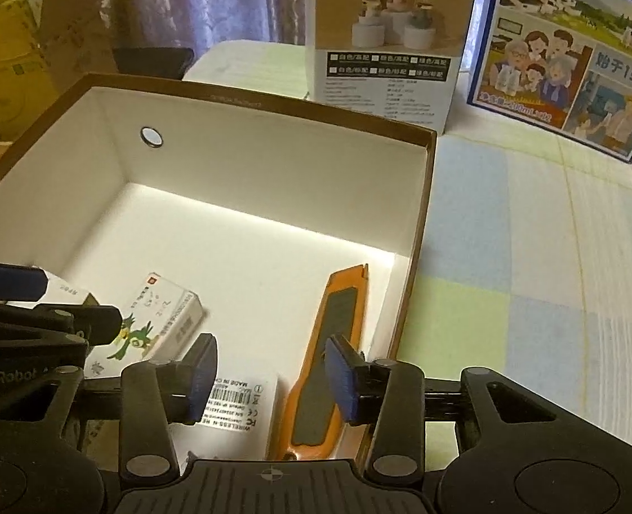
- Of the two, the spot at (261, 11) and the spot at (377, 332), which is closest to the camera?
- The spot at (377, 332) is nearer the lens.
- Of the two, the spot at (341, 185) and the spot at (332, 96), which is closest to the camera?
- The spot at (341, 185) is nearer the lens.
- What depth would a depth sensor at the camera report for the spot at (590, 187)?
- I'd estimate 374 mm.
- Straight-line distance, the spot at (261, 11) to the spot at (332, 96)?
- It comes to 1165 mm.
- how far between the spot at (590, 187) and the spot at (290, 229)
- The distance is about 320 mm.
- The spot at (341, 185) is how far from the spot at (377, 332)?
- approx 98 mm
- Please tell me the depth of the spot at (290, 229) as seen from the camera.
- It's roughly 328 mm from the lens.
